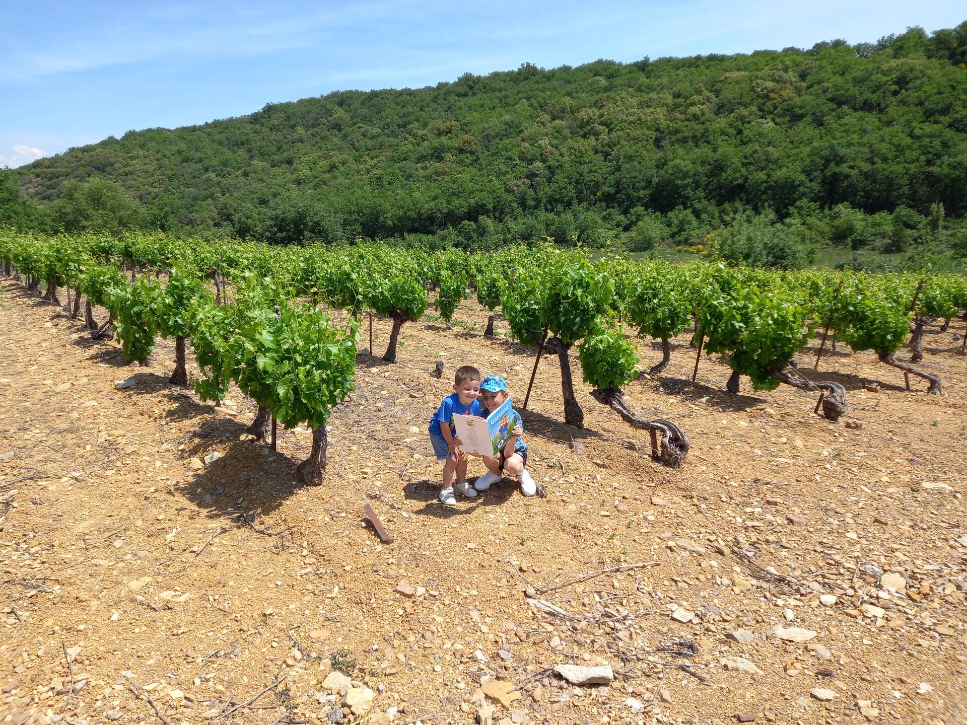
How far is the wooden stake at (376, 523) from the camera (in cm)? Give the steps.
Edges: (364, 504), (389, 544)
Actual size ~ 45.1 cm
Apparent size = sqrt((389 - 364)**2 + (544 - 504)**2) = 47 px
Focal length ~ 530 px
Depth = focal length * actual size / apparent size = 530 * 45.1 / 47 = 508.6 cm
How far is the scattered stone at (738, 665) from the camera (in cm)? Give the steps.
Edges: (721, 663), (760, 670)
Actual size ~ 28.6 cm
Apparent size = sqrt((760 - 721)**2 + (670 - 663)**2) = 40 px
Depth = focal length * actual size / apparent size = 530 * 28.6 / 40 = 378.9 cm
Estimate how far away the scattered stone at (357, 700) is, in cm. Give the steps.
Edges: (344, 697), (373, 697)
Actual size ~ 19.0 cm
Apparent size = 373 - 344 = 29 px
Depth = focal length * actual size / apparent size = 530 * 19.0 / 29 = 347.2 cm
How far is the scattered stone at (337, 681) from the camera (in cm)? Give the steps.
Edges: (325, 676), (348, 690)
Actual size ~ 17.8 cm
Apparent size = sqrt((348 - 325)**2 + (690 - 676)**2) = 27 px
Depth = focal length * actual size / apparent size = 530 * 17.8 / 27 = 349.4 cm
